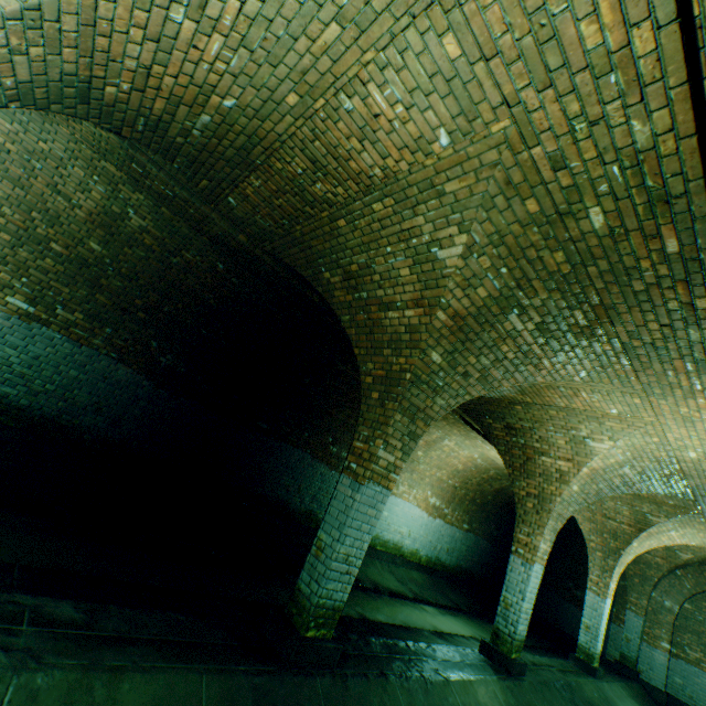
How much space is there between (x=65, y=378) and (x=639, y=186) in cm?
817

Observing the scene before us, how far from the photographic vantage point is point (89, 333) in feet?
21.1

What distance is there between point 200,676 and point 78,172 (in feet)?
21.8

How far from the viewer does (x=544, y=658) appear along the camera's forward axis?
8500 millimetres

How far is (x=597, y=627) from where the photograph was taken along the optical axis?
9336 millimetres

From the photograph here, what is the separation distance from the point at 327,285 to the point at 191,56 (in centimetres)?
287

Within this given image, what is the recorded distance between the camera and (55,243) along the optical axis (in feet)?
19.5

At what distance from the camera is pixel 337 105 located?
2873 mm

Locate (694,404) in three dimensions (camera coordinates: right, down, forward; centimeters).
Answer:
(408, 61, 421)

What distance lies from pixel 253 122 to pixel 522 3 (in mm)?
2380

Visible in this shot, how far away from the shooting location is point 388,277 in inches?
163

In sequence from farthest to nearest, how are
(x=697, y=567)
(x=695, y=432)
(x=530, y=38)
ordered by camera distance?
1. (x=697, y=567)
2. (x=695, y=432)
3. (x=530, y=38)

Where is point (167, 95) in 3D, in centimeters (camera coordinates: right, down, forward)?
(-159, -220, 302)

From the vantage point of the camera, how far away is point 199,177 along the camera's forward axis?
4426 mm

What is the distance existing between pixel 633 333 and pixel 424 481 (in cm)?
982

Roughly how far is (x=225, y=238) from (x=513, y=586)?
27.0ft

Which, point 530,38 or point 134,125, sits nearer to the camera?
point 530,38

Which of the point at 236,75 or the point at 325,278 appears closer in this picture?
the point at 236,75

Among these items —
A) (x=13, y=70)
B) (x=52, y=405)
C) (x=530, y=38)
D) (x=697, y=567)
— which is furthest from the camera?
(x=697, y=567)

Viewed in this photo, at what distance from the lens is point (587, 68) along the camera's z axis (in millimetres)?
1921

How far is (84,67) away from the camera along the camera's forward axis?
2.56 m

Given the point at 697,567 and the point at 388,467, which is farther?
the point at 697,567

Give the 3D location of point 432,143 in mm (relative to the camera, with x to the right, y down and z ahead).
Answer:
(638, -1668, 2816)
